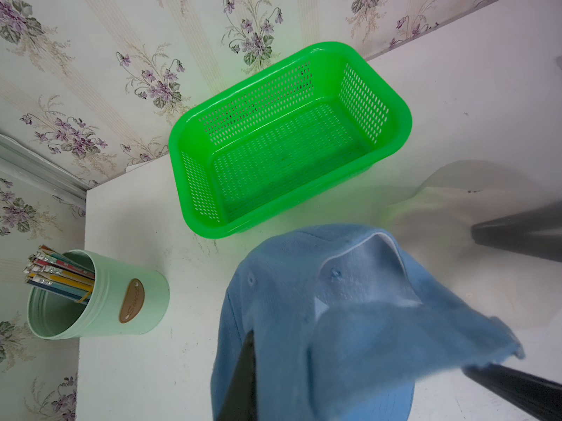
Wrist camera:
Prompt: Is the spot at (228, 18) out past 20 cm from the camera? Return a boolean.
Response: True

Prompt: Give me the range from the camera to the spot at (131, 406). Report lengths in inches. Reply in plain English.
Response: The distance from the camera to the spot at (131, 406) is 14.3 in.

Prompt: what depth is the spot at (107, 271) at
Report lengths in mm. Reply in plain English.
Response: In camera coordinates, the spot at (107, 271) has a depth of 301 mm.

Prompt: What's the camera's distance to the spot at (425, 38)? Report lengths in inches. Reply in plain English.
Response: The spot at (425, 38) has a depth from the camera of 21.0 in.

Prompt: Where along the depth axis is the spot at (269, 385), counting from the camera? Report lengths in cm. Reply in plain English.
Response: Measured from the camera, the spot at (269, 385) is 6.6 cm away.

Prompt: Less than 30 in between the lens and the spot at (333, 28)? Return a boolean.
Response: True

